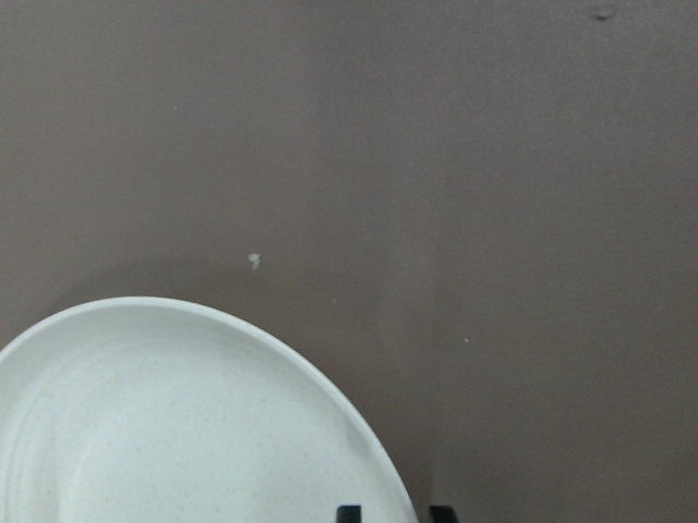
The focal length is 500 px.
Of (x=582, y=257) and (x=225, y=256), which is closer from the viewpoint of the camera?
(x=582, y=257)

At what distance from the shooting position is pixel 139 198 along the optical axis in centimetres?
20.4

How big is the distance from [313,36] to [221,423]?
0.15m

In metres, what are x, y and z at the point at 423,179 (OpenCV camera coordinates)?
(0.025, -0.028, 0.175)

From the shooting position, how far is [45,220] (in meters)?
0.22

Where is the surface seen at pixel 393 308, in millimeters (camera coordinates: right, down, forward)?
(15, 18, 180)

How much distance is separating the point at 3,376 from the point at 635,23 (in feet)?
0.86

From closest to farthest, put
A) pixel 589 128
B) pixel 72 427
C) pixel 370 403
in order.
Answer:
pixel 589 128 < pixel 370 403 < pixel 72 427

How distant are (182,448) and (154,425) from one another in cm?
1.5

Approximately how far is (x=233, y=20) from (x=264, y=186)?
2.52 inches

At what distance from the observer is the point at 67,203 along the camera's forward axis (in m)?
0.21

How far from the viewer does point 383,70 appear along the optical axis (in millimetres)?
177

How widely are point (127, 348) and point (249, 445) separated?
6.0cm

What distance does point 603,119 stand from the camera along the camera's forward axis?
0.526 ft

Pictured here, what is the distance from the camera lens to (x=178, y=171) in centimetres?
19.9

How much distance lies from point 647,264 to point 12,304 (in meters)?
0.25

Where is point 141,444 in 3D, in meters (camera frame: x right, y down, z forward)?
(-0.084, 0.074, 0.201)

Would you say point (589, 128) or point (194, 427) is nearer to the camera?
point (589, 128)

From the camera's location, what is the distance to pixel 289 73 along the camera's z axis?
186 millimetres

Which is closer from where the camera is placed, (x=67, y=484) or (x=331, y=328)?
(x=331, y=328)

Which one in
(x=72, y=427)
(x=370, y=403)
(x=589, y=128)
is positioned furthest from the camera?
(x=72, y=427)

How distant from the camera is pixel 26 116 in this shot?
0.707ft

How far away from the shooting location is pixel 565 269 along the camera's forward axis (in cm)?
16.5
